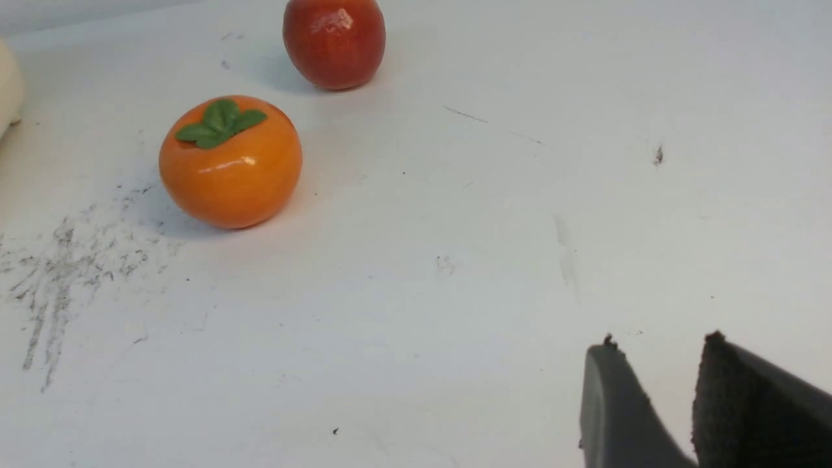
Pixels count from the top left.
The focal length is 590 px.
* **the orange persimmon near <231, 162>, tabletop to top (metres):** 0.060
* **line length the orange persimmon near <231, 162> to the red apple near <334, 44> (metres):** 0.157
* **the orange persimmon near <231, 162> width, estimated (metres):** 0.081
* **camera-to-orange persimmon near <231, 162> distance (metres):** 0.327
